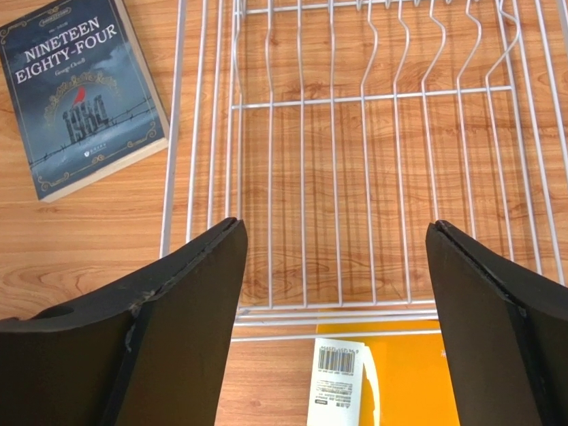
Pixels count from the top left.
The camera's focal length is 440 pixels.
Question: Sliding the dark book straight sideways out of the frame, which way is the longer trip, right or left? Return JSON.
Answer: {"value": "right"}

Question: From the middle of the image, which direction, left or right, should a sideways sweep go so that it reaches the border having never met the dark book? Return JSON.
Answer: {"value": "right"}

